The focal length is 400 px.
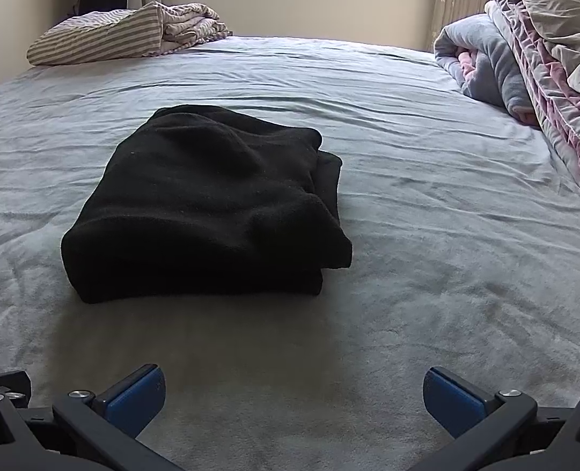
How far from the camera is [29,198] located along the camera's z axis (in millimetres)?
407

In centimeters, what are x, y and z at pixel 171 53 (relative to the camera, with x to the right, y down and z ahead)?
(-36.7, -57.3, 111.9)

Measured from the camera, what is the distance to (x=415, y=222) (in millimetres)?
392

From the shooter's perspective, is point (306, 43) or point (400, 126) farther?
point (306, 43)

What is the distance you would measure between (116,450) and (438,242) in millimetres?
348

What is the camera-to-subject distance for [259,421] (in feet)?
0.68

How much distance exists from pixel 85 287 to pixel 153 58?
1.01m

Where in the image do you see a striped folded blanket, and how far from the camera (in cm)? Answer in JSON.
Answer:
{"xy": [123, 32], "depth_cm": 102.3}

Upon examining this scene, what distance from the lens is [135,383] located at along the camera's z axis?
4.20 inches

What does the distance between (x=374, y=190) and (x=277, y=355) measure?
25.1 centimetres

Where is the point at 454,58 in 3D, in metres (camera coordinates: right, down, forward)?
(0.542, -0.607, 1.165)

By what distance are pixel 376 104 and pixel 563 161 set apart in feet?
1.24

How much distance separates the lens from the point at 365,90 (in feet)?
2.68

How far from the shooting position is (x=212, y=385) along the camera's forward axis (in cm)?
22.7

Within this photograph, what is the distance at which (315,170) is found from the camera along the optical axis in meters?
0.36

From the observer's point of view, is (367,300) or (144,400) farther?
(367,300)

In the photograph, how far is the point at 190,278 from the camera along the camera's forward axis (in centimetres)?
28.1

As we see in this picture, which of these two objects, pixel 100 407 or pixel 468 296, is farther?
pixel 468 296
